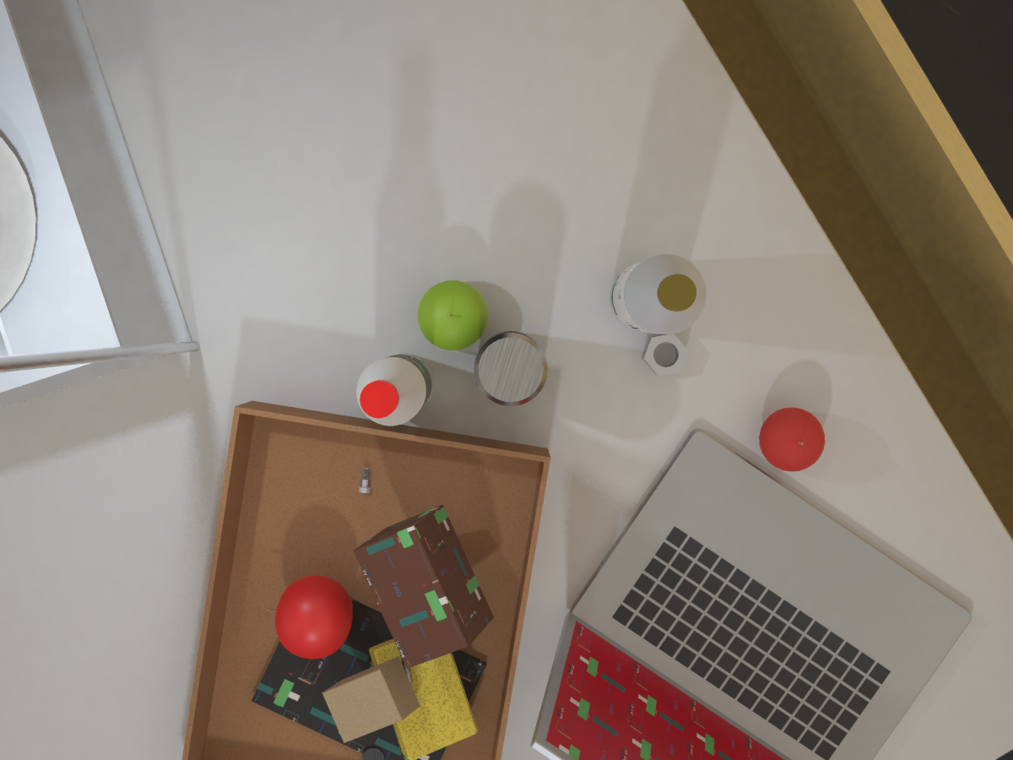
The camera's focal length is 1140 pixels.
* **the spot at (392, 556) depth:** 102.6cm
* **est. distance the spot at (167, 624) to the box seen at (371, 699):** 24.6cm
* **the can seen at (511, 368) distance to camera:** 102.0cm
* **the box seen at (371, 699) distance to camera:** 105.6cm
* **nearer the camera, the nut seen at (677, 361) or the bottle seen at (394, 388):** The bottle
* **depth to the spot at (289, 561):** 115.0cm
* **true distance the spot at (679, 596) to the nut seen at (677, 361):** 23.6cm
* **camera-to-spot at (167, 624) distance:** 115.7cm
